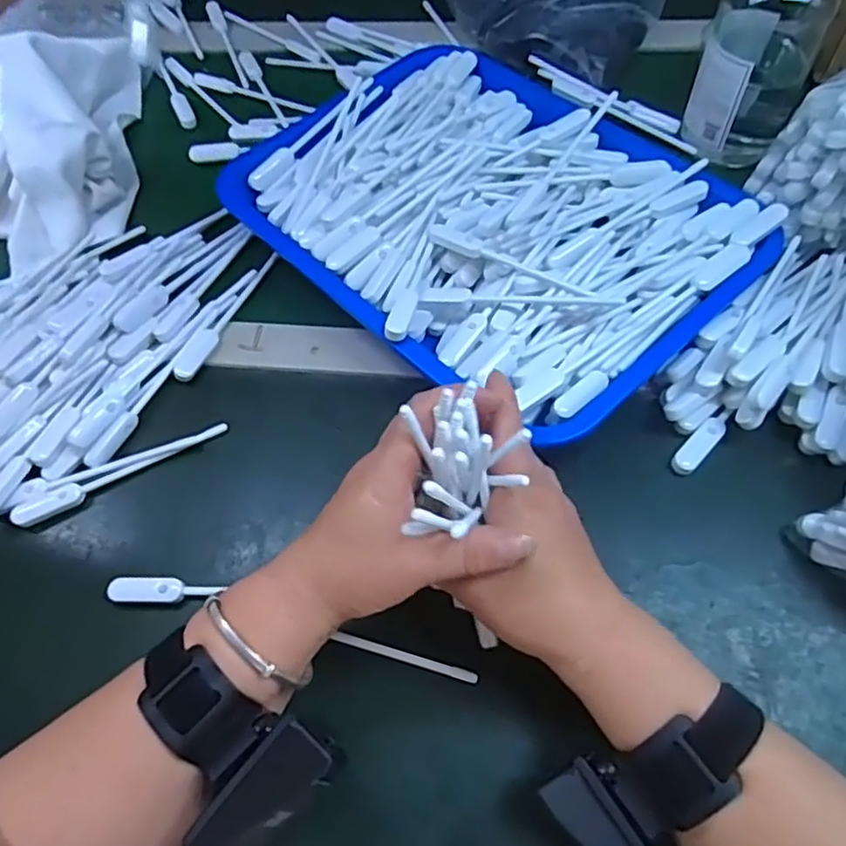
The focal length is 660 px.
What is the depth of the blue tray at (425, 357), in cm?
50.2
